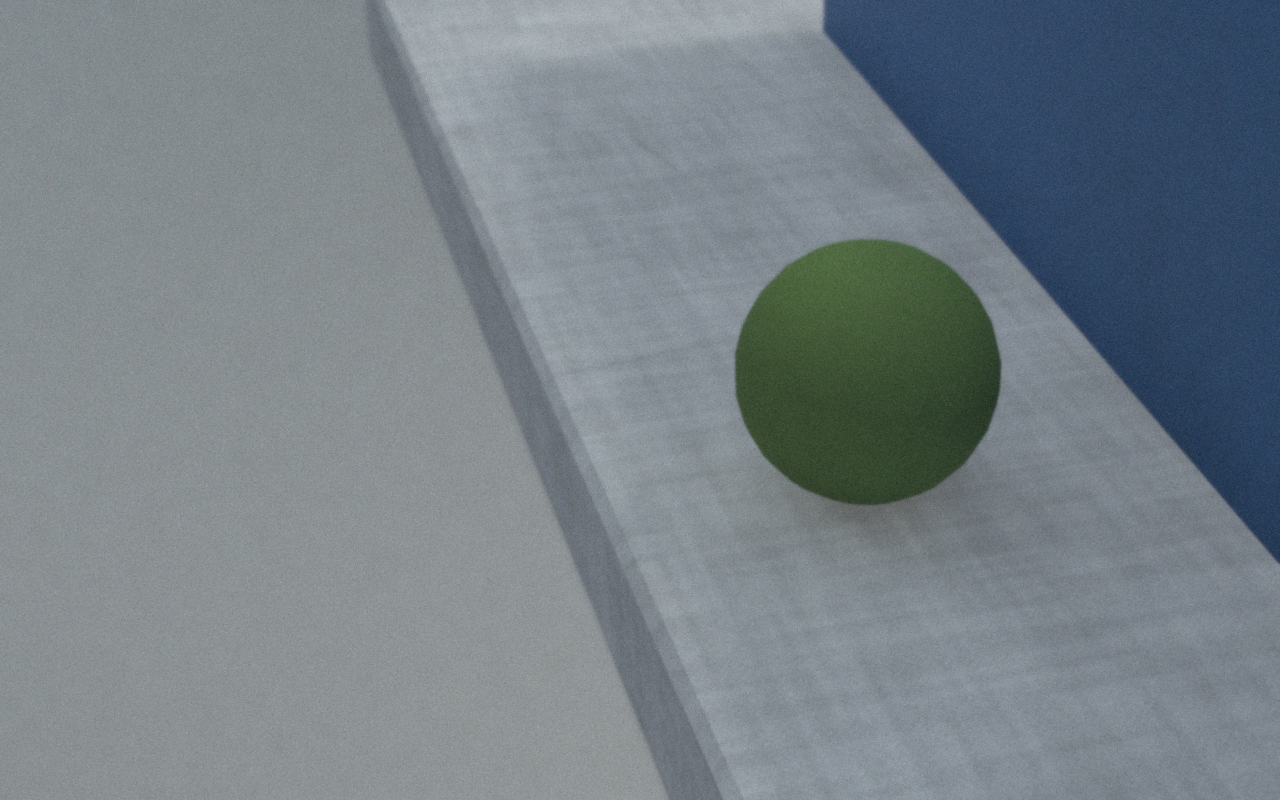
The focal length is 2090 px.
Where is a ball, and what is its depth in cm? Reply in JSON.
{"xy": [867, 371], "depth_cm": 31.6}
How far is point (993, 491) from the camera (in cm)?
34.4
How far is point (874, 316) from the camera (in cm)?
31.7
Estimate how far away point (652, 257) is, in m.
0.428
